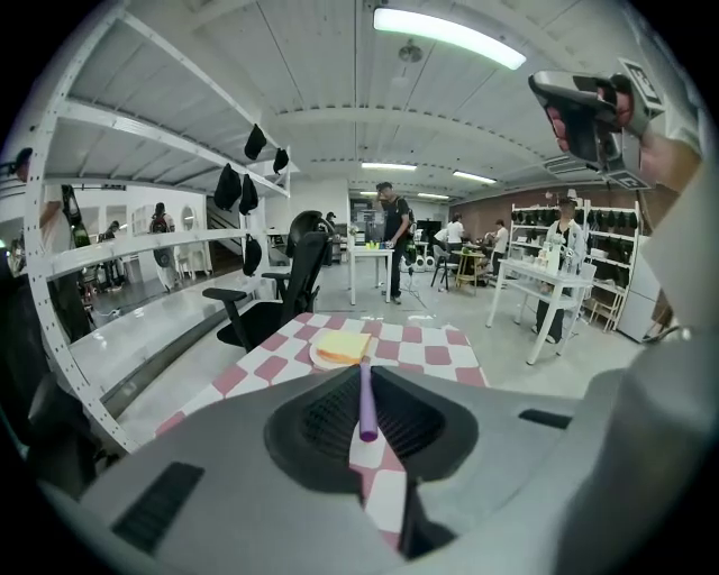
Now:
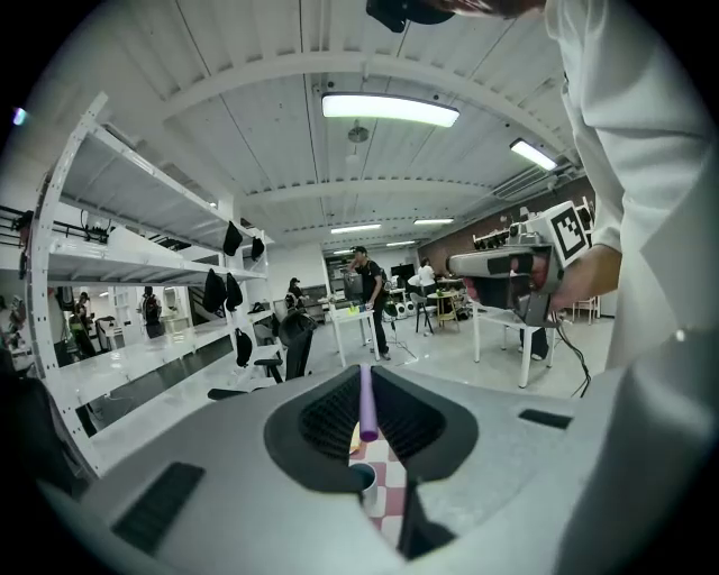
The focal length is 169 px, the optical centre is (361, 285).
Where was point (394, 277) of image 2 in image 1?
[419, 231]
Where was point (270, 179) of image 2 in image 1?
[303, 97]
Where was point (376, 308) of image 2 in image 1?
[397, 248]
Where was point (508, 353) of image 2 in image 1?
[521, 328]
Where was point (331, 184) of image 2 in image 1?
[370, 110]
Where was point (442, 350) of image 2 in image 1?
[454, 308]
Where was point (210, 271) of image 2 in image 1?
[227, 165]
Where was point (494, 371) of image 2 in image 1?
[504, 340]
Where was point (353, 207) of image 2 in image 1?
[390, 142]
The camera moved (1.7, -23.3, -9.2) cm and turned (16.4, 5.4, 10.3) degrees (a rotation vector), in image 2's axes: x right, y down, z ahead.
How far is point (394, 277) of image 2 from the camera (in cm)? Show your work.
In image 1: (419, 231)
Lens distortion: small
With the camera's turn undone = (419, 231) rotated by (-16.4, -5.4, -10.3) degrees = (394, 274)
Disparity in y = 274 - 277 = -3 px, too small to triangulate
Estimated depth: about 497.2 cm
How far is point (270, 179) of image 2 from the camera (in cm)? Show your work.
In image 1: (303, 97)
Lens distortion: too large to triangulate
Estimated depth: about 204.3 cm
